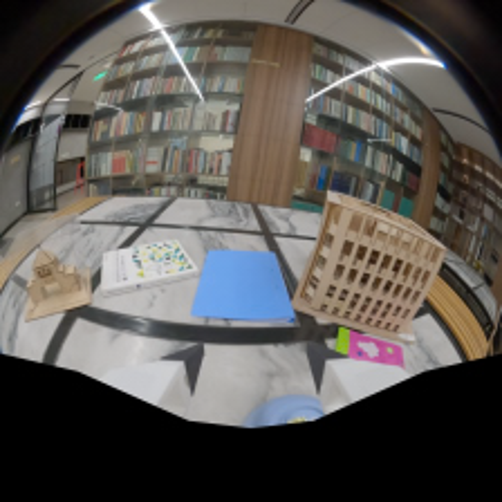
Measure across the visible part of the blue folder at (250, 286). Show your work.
Actual span ≈ 24.1 cm
Opposite edges: (198, 286), (285, 286)
Span in the image = 285 − 198 = 87 px
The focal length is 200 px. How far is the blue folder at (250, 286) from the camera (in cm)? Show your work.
Distance = focal length × actual span / span in the image = 200 × 24.1 / 87 = 55.4 cm
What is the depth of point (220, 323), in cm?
39.9
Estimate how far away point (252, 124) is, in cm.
173.0
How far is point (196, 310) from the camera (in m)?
0.418
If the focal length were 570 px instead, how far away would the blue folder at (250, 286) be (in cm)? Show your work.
Distance = focal length × actual span / span in the image = 570 × 24.1 / 87 = 157.9 cm
